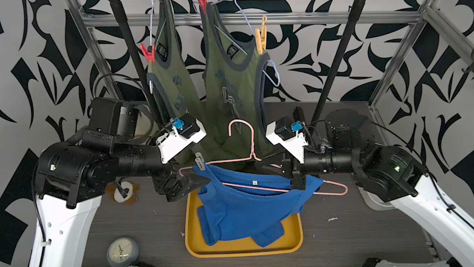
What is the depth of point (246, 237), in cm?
75.9
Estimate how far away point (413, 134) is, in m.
1.010
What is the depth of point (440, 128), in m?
0.876
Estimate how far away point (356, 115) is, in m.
0.440
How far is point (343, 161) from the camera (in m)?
0.480
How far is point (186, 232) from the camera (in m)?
0.795
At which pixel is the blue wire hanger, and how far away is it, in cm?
(271, 70), 116.2 cm
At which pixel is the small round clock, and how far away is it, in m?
(122, 252), 0.789 m
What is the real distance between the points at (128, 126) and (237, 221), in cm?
54.6
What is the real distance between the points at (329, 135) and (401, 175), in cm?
12.4
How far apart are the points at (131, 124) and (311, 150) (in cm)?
34.6
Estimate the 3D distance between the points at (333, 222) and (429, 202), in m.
0.522
